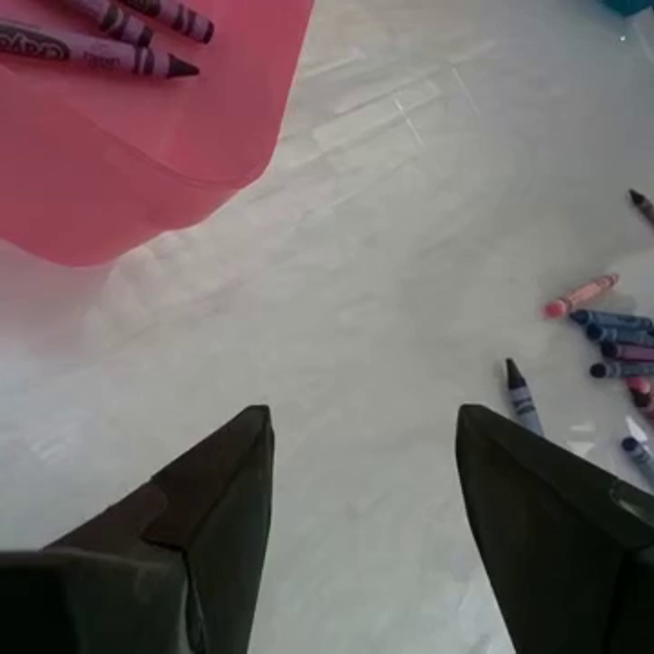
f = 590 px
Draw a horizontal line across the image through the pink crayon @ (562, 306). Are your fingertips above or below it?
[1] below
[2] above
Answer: 1
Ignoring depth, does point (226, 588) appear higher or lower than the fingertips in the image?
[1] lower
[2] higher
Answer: 1
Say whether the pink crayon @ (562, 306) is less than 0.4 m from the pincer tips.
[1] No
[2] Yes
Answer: 2
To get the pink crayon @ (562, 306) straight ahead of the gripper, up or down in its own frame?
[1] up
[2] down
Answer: 2
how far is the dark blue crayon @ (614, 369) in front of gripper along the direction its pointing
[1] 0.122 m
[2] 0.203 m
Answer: 2
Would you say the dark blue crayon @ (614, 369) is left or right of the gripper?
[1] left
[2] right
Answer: 2
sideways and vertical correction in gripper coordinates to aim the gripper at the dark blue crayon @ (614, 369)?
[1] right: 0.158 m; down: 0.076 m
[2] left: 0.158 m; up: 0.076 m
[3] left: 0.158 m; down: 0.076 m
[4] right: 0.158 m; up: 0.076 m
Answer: 1
